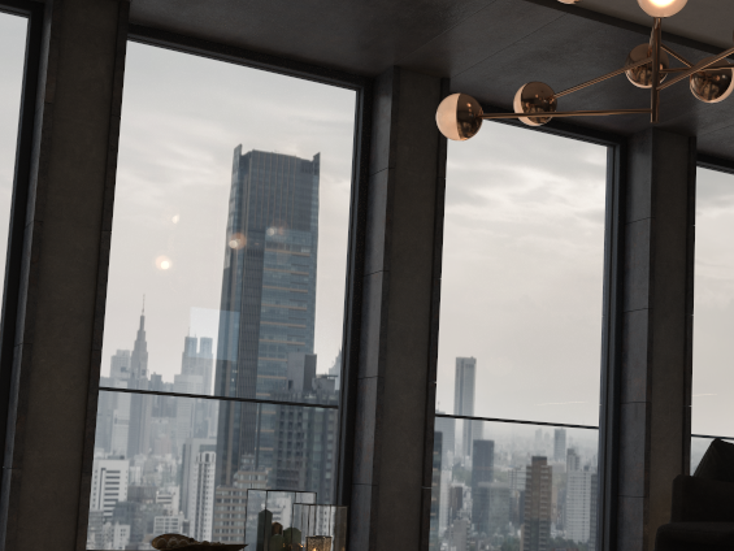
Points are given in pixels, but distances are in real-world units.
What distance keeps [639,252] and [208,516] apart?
129 inches

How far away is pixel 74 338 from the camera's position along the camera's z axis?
5.71 metres

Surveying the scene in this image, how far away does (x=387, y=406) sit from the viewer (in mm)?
6418

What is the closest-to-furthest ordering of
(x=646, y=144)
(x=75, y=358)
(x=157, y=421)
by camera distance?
(x=75, y=358) → (x=157, y=421) → (x=646, y=144)

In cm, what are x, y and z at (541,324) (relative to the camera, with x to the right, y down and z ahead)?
(111, 31, 728)

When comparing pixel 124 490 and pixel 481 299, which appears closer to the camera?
pixel 124 490

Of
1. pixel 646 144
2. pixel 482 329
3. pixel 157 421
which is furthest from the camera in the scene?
pixel 646 144

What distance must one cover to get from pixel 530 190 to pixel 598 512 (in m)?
2.12

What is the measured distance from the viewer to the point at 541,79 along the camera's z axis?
22.3 feet

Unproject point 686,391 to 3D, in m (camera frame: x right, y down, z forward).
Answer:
(2.08, 0.75, 7.36)

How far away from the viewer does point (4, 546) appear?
540cm

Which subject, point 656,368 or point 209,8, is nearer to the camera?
point 209,8

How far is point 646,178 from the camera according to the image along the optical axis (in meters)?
7.49

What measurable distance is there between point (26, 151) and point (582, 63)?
3.04 metres

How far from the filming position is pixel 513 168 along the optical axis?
7339 mm

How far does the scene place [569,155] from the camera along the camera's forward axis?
24.8 ft

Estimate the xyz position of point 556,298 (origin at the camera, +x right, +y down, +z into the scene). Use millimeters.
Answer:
(1223, 148, 7359)

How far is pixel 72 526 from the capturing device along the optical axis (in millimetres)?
5572

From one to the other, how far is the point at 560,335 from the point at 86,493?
321cm

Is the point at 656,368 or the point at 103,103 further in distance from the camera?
the point at 656,368

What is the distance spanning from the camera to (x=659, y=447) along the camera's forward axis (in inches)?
285

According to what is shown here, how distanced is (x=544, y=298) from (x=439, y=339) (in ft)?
2.74

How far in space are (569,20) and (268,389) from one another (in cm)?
255
